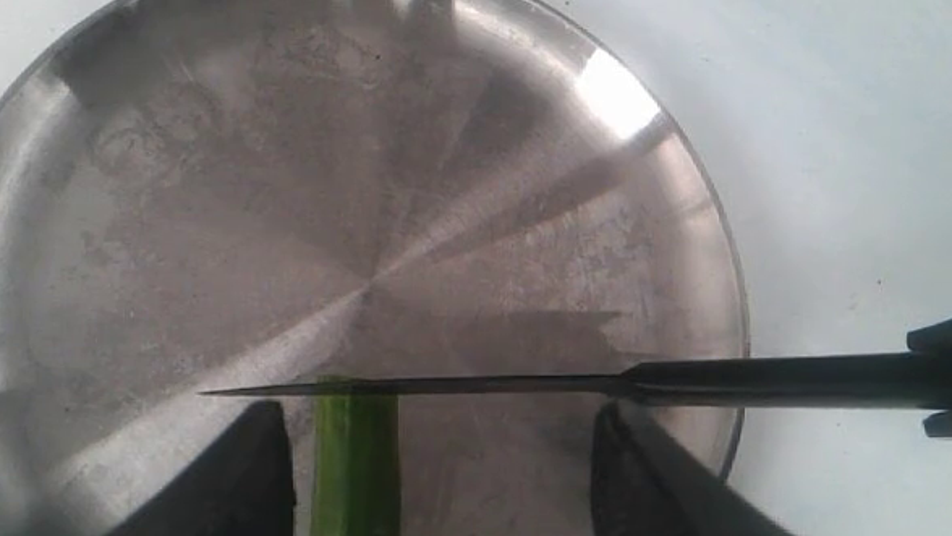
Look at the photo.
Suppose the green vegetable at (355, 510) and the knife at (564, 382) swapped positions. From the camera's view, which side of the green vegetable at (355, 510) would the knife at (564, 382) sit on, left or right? Left
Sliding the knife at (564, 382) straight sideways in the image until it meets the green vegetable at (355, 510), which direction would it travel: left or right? Left
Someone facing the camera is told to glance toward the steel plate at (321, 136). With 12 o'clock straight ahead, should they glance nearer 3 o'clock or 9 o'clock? 3 o'clock
